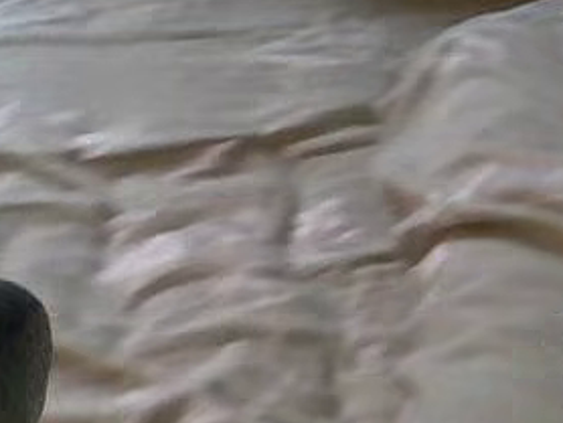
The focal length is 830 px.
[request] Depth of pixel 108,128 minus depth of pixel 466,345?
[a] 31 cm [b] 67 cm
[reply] a
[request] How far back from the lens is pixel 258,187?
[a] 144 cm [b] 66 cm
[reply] b
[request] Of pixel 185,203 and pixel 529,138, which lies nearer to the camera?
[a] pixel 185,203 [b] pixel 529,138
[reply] b
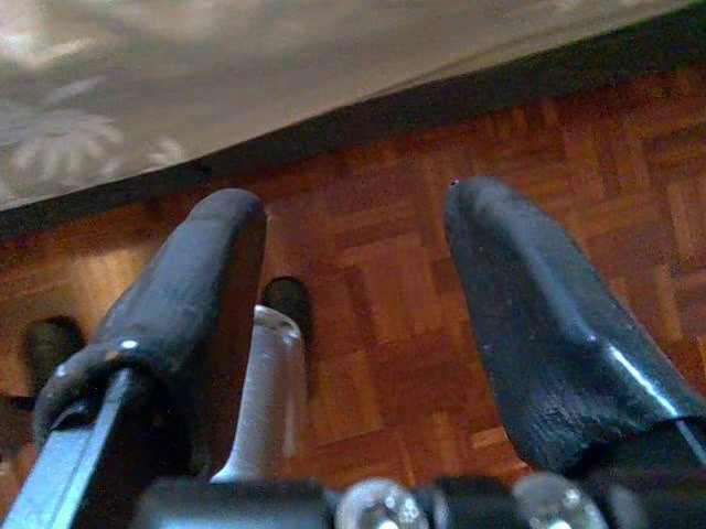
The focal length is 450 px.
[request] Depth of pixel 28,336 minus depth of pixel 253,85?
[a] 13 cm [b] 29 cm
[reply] b
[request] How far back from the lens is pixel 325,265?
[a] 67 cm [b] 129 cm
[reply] a
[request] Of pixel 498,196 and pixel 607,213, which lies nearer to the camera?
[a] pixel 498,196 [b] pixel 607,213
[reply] a
